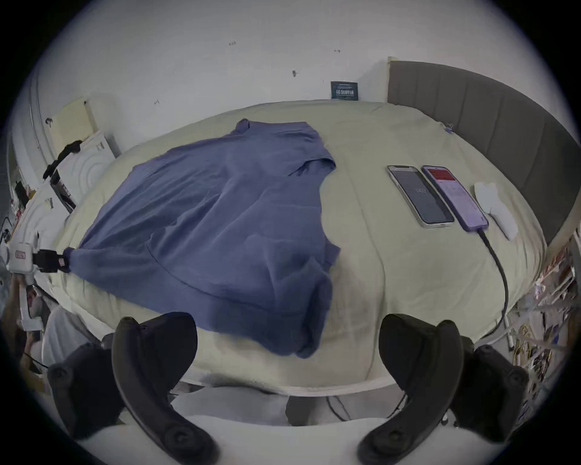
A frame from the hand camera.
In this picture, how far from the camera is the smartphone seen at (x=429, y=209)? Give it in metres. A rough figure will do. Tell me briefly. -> Close to 0.20 metres.
